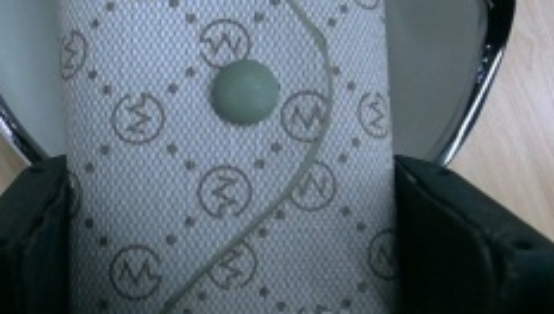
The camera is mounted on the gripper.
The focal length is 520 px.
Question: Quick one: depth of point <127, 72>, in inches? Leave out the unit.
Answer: 3.2

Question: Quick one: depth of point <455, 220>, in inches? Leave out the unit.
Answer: 3.1

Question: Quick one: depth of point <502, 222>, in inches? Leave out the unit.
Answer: 3.1

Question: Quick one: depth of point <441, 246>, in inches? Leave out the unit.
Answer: 3.3

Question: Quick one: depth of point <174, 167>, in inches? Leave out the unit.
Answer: 3.2

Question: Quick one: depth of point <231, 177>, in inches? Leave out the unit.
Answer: 3.3

